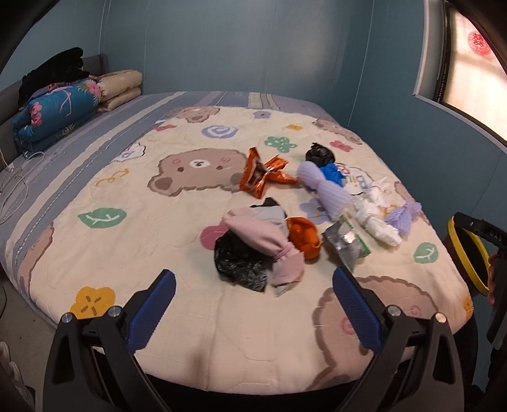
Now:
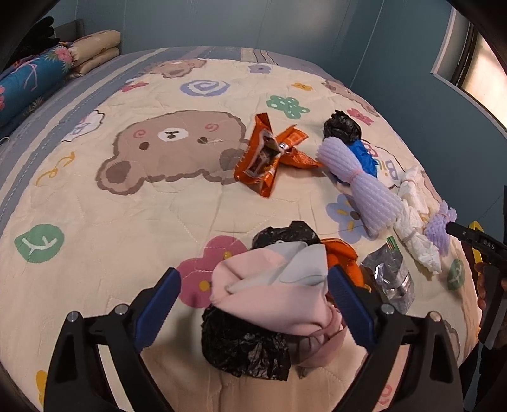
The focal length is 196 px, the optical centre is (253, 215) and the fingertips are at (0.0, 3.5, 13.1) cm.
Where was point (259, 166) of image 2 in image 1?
[254, 181]
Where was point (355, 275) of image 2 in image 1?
[311, 233]
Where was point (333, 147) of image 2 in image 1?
[305, 167]
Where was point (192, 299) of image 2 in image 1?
[211, 245]
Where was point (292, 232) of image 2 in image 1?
[266, 205]
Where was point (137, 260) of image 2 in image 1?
[177, 227]
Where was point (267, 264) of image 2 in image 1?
[249, 212]
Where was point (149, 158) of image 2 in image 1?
[185, 177]
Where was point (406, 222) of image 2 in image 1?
[363, 212]
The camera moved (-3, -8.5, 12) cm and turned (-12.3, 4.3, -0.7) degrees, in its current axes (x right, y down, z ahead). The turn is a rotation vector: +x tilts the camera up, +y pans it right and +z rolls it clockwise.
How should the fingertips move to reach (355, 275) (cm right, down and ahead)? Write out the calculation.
Same point in image 1: (311, 233)
Lens distortion: too large to triangulate
Depth by eye: about 15.2 cm
Right of the camera: about 9.2 cm
Down from the camera: about 5.3 cm
From the fingertips = (right, down, depth) - fingertips = (9.2, 5.3, 15.2) - (0.0, 3.5, 13.1) = (9.2, 1.8, 2.1) cm
Between the fingers? no
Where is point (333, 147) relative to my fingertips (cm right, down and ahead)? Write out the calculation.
Same point in image 1: (305, 167)
Lens distortion: too large to triangulate
Depth by eye: about 24.6 cm
Right of the camera: about 11.3 cm
Down from the camera: about -9.6 cm
From the fingertips = (right, down, depth) - fingertips = (11.3, -9.6, 24.6) - (0.0, 3.5, 13.1) = (11.3, -13.1, 11.5) cm
Between the fingers? no
